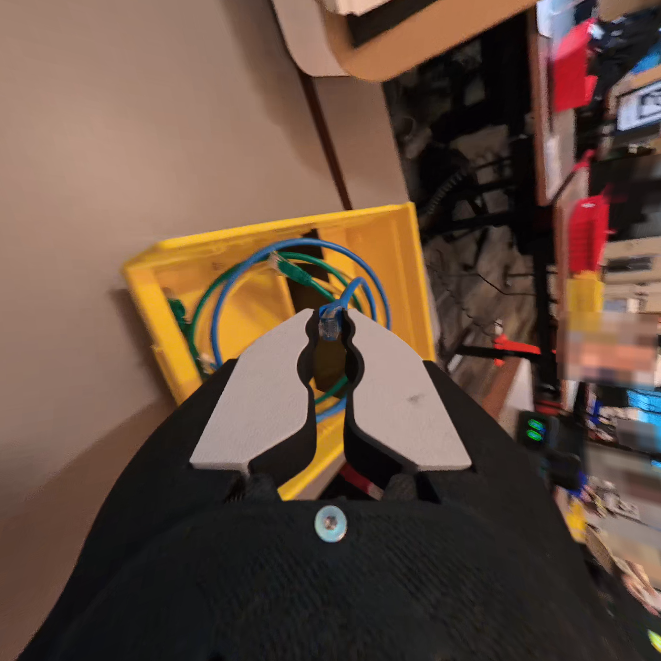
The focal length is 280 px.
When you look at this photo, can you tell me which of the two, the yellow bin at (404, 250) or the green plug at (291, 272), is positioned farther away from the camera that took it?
The yellow bin, I'd say.
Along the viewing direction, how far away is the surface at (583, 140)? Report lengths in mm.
2089 millimetres from the camera.
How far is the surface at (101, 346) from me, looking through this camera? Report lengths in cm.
Approximately 22.1 centimetres.
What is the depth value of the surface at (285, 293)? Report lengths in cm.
Depth: 33.1 centimetres.
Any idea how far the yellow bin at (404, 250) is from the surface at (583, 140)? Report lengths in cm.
That's roughly 283.8 centimetres.
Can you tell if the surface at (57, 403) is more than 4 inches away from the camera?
yes
